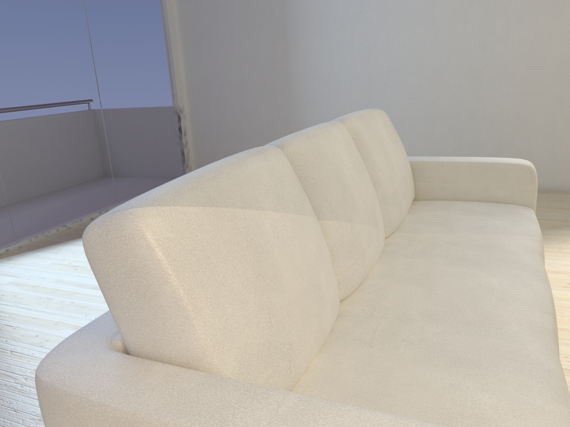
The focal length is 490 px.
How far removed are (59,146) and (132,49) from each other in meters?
1.19

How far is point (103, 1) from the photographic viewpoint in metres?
3.97

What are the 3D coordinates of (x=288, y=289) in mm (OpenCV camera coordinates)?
(8, 168, 1086)

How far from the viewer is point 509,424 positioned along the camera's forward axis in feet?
3.02

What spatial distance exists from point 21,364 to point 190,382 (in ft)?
4.89

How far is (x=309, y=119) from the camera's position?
14.9 ft

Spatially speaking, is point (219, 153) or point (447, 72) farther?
point (219, 153)

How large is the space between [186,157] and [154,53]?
105cm

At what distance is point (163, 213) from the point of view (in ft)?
2.83

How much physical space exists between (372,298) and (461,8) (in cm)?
316

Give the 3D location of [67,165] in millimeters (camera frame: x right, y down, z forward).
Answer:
(-1647, -365, 3739)

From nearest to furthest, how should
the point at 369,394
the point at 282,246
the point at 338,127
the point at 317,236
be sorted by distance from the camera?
the point at 369,394, the point at 282,246, the point at 317,236, the point at 338,127

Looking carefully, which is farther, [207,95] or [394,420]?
[207,95]

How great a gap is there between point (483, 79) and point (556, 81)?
0.51 meters

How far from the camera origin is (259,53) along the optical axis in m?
4.56

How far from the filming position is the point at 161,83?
4.69 m

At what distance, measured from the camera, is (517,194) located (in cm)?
232

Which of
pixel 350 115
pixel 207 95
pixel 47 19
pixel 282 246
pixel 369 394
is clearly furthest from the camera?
pixel 207 95

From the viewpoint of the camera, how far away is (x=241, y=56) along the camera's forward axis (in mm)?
4636

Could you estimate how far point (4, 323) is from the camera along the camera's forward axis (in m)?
2.29

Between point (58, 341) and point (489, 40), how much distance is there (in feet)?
11.7

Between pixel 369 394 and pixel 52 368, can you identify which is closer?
pixel 52 368

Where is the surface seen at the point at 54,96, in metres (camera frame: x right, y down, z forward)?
(-1.68, -0.85, 3.60)
